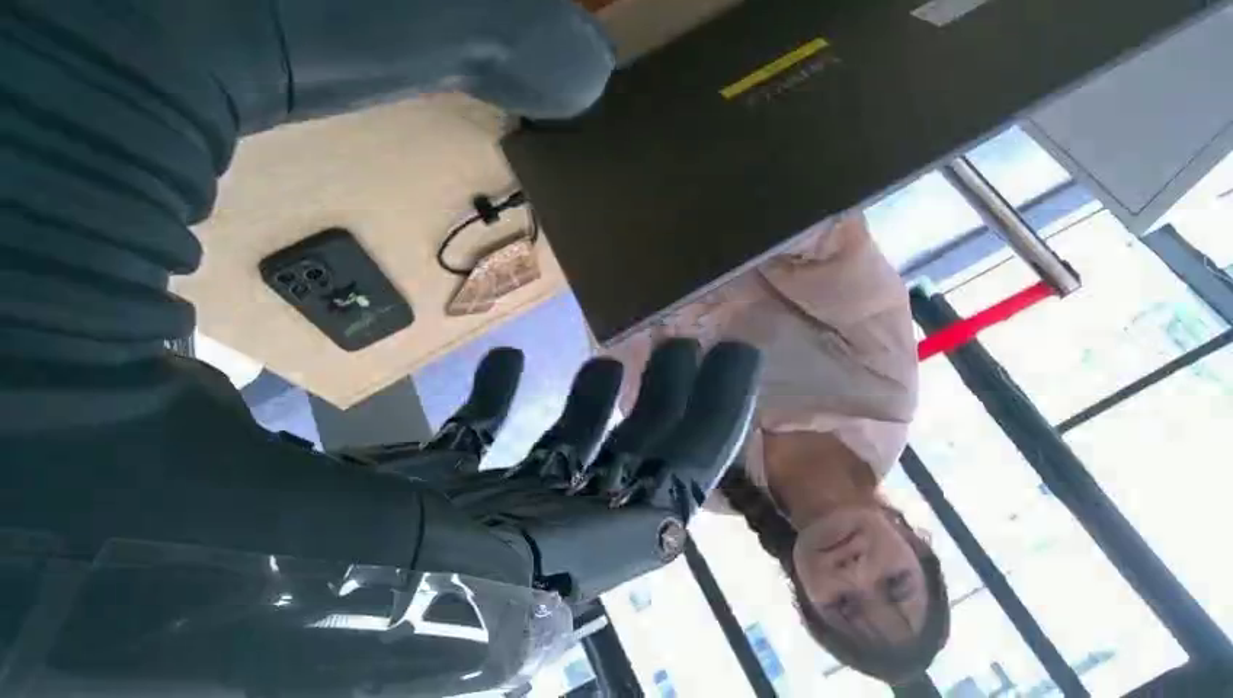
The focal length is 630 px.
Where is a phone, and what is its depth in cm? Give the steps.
Location: (333, 288)
Opposite edges: (305, 317), (373, 260)
Size in pixels = √((373 - 305)² + (317 - 260)²) = 89 px
Physical size ≈ 7.8 cm
Depth = focal length · physical size / size in pixels = 630 · 7.8 / 89 = 55.2 cm
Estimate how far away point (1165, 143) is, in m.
0.573
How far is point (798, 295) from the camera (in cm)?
88.1
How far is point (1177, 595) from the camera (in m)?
2.960
